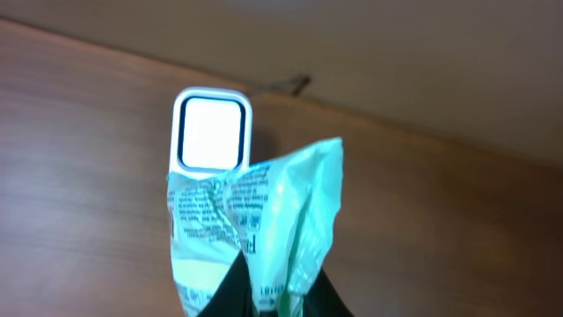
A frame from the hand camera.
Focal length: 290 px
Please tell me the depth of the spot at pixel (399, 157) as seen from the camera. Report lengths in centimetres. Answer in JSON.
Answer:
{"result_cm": 44.5}
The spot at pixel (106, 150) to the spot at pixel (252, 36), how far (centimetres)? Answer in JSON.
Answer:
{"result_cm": 24.2}
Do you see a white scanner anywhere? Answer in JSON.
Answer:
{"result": true}
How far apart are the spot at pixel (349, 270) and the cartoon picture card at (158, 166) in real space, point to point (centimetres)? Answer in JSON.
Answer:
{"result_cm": null}
